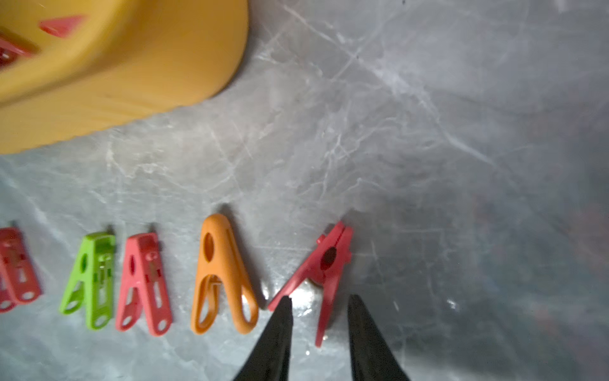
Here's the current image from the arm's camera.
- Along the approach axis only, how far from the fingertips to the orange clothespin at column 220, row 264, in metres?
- approximately 0.016 metres
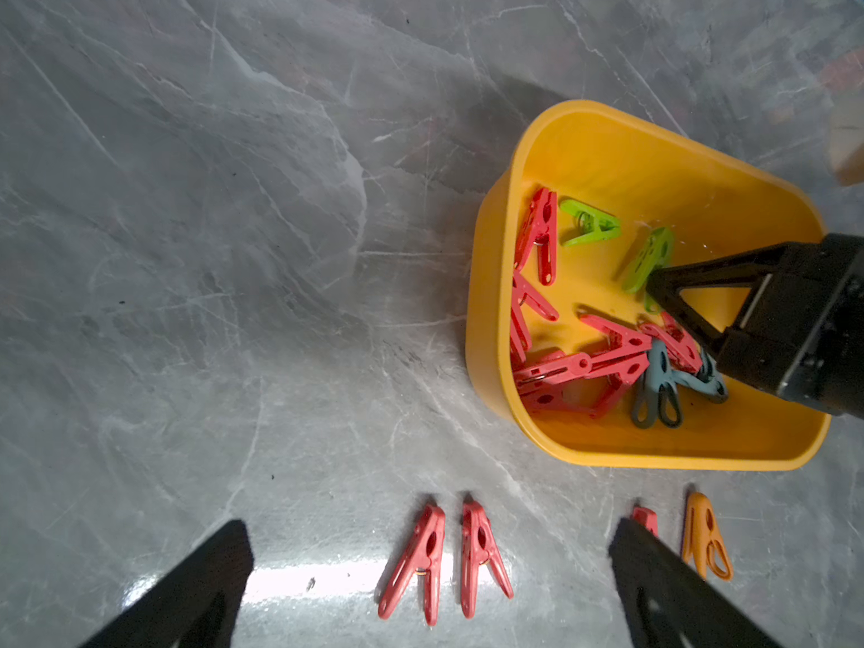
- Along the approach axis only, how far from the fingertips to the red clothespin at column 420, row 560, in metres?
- approximately 0.061 metres
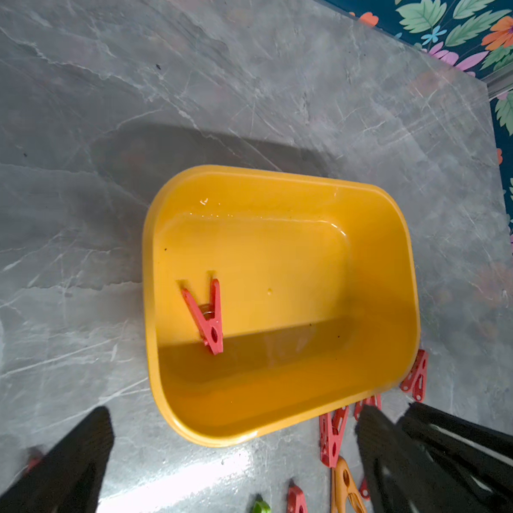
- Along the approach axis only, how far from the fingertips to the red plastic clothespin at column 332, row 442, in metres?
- approximately 0.104 metres
